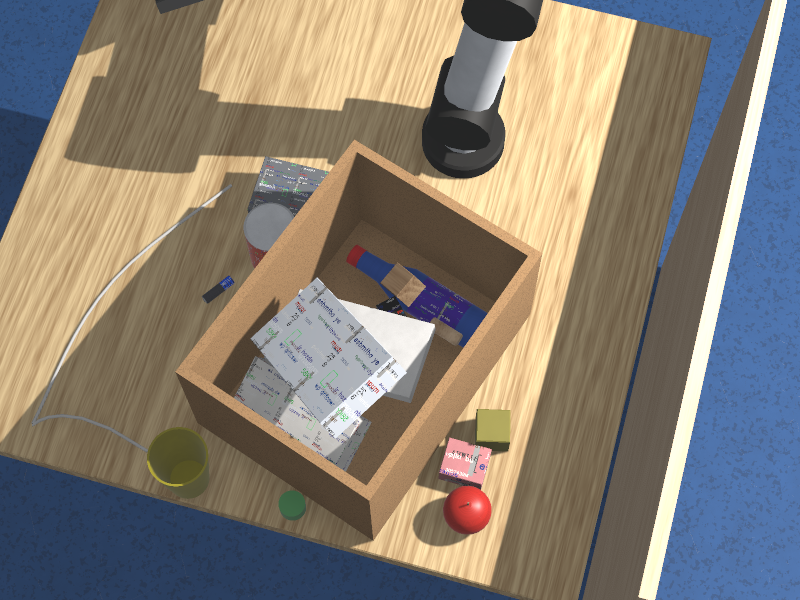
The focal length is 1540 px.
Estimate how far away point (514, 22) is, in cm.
188.9
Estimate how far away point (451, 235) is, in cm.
211.4
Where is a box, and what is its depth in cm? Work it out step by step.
Location: (327, 357)
Endpoints: (292, 388), (361, 325)
Size in the image = √((361 - 292)² + (388 - 325)²) = 93 px
True size ≈ 12.0 cm
Depth = focal length × true size / size in the image = 1540 × 12.0 / 93 = 198.7 cm
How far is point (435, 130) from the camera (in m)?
2.197
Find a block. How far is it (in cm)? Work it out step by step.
Location: (493, 429)
Endpoints: (491, 448), (493, 409)
Size in the image = √((493 - 491)² + (448 - 409)²) = 39 px
True size ≈ 5.3 cm
Depth = focal length × true size / size in the image = 1540 × 5.3 / 39 = 209.3 cm
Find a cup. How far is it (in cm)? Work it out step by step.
Location: (180, 461)
Endpoints: (178, 427), (178, 495)
Size in the image = 495 - 427 = 68 px
True size ≈ 9.0 cm
Depth = focal length × true size / size in the image = 1540 × 9.0 / 68 = 203.8 cm
